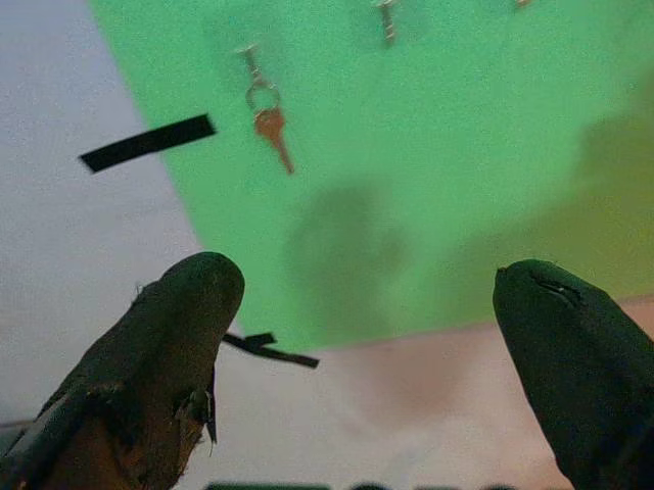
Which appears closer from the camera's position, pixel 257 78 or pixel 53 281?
pixel 257 78

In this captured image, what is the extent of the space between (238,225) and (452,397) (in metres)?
0.306

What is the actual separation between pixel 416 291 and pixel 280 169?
164 mm

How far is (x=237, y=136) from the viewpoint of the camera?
0.960ft

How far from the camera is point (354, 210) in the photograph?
328 millimetres

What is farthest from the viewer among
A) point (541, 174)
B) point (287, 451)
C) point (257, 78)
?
point (287, 451)

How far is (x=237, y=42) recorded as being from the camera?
0.259 meters

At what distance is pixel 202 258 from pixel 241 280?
0.044 feet

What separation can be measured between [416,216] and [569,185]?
0.383 feet

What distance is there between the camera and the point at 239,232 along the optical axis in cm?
33.9

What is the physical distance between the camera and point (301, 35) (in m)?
0.257

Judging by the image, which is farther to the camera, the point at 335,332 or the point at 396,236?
the point at 335,332

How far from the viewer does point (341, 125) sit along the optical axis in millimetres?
289

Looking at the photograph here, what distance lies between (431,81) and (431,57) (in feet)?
0.048

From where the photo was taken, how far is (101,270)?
0.362 metres

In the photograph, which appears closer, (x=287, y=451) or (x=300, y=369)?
(x=300, y=369)

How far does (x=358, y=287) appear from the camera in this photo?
0.373m

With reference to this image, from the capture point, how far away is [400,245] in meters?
0.347

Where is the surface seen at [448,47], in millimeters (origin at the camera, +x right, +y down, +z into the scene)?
(74, -125, 262)

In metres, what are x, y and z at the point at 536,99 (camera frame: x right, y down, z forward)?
(0.139, -0.098, 0.280)

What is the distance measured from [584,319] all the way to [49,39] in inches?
12.63

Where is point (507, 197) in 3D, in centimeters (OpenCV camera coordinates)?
(13.6, -3.6, 32.1)

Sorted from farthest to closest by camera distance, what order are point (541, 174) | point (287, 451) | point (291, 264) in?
point (287, 451) > point (291, 264) > point (541, 174)
